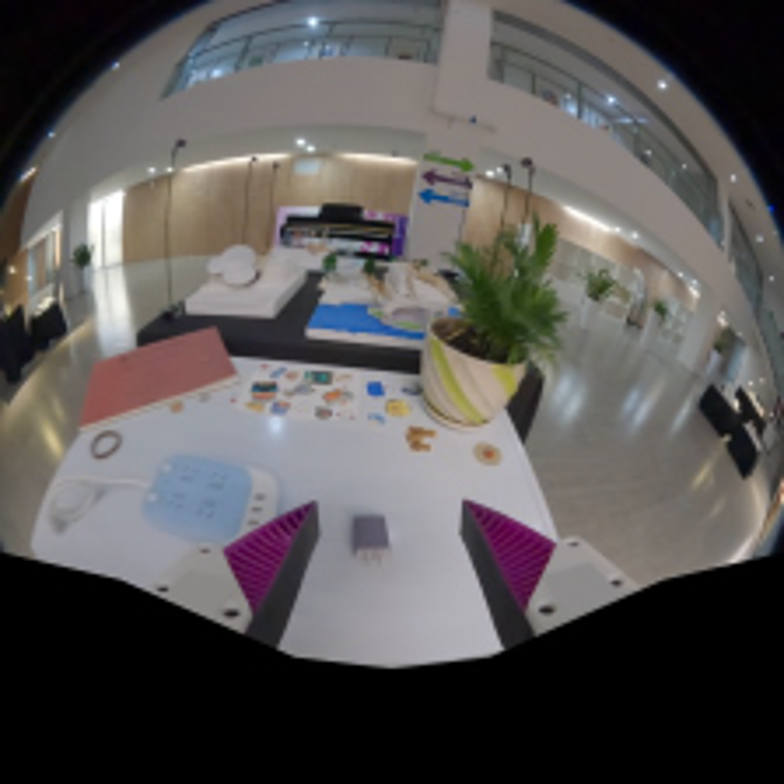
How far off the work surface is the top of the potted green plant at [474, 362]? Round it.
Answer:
Its top is 34 cm up.
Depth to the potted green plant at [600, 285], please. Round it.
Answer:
Approximately 391 cm.
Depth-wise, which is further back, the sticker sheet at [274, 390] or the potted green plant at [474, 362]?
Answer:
Probably the sticker sheet.
